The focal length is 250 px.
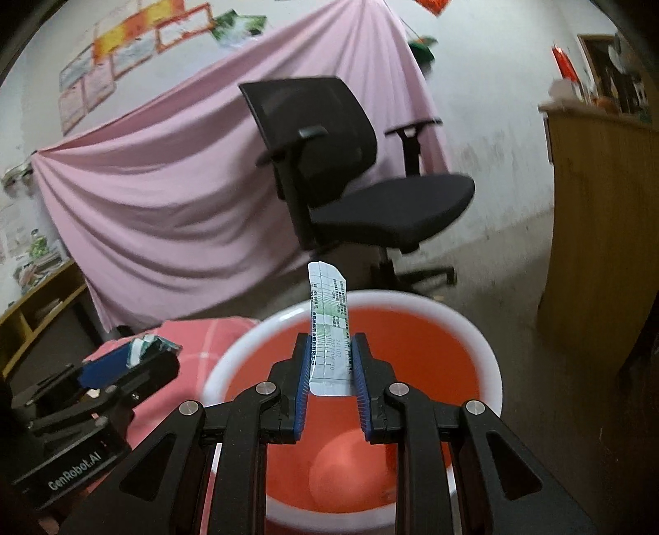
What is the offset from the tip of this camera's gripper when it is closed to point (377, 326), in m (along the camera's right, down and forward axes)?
(0.062, 0.030, 0.182)

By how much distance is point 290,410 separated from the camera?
70 millimetres

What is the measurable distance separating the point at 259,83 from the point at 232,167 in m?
0.339

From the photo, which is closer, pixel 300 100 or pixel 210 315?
pixel 300 100

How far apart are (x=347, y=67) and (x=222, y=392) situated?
3.728ft

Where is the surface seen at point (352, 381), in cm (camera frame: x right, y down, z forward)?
(1.1, 4.8, 10.6)

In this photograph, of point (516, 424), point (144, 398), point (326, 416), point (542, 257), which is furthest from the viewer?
point (542, 257)

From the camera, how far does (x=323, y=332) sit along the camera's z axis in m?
0.121

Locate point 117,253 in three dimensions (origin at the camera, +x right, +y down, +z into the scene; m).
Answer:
(-0.920, -0.092, 0.821)

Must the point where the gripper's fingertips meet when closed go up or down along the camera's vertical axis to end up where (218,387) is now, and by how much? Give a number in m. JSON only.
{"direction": "down", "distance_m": 0.077}

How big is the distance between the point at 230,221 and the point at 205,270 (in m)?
0.229

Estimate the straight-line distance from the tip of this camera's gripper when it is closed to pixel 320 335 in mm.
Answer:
13

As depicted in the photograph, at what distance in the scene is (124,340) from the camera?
1.073ft

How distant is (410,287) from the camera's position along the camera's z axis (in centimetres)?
82.6

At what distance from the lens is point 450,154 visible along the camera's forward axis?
1049mm

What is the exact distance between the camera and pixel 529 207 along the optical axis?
1.294 meters

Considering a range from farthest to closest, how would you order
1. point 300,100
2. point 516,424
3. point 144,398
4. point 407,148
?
1. point 407,148
2. point 300,100
3. point 516,424
4. point 144,398

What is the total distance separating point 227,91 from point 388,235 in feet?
2.806

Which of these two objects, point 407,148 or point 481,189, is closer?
point 407,148

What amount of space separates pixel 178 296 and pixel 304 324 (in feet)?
2.918

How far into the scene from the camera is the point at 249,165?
33.62 inches

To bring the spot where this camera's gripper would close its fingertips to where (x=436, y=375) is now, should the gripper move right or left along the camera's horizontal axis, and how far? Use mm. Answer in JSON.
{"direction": "right", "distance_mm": 122}

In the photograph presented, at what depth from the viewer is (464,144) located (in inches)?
40.89

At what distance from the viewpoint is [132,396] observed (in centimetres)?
8.5

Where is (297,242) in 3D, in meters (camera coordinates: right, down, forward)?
(-0.122, -0.131, 1.010)

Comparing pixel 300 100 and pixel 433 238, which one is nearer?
pixel 300 100

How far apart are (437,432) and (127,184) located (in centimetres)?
117.7
